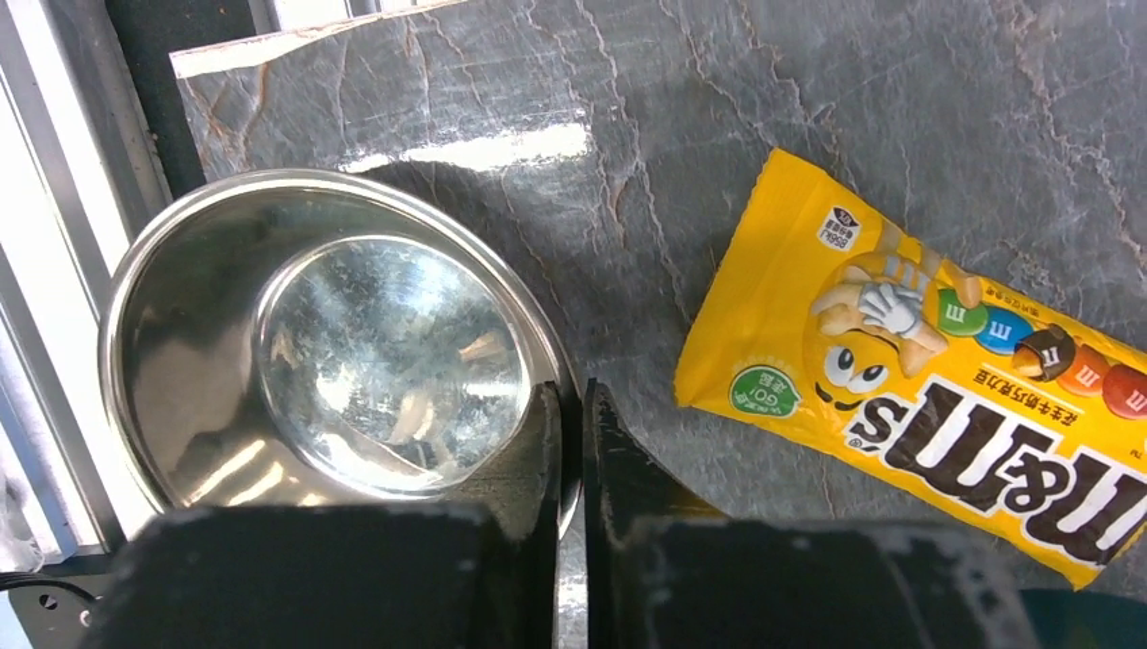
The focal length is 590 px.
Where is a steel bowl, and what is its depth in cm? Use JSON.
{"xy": [328, 341], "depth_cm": 16.6}
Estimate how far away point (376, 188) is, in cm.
12.7
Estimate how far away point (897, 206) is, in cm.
14.3
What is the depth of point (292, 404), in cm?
17.2
